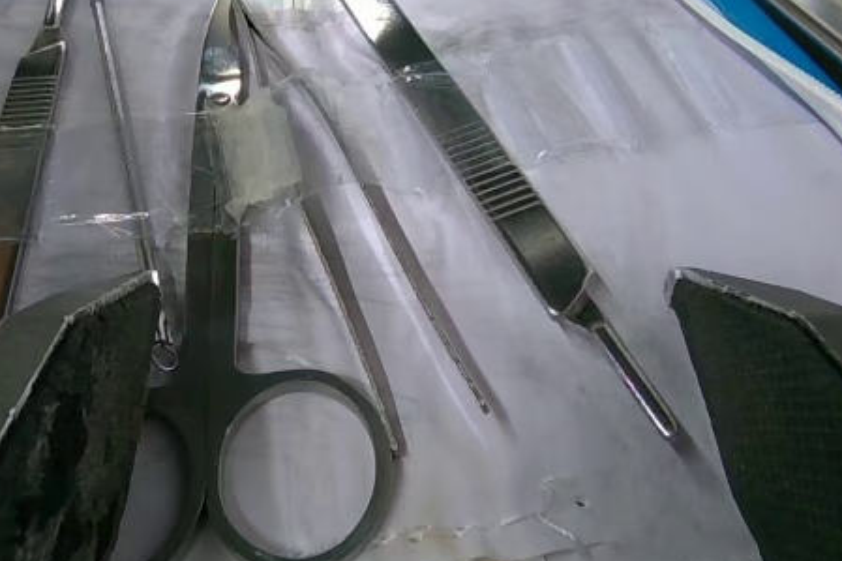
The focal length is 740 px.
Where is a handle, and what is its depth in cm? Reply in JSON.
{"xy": [627, 366], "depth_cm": 9.5}
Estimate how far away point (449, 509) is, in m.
0.084
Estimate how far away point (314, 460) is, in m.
0.089
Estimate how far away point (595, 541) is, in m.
0.081
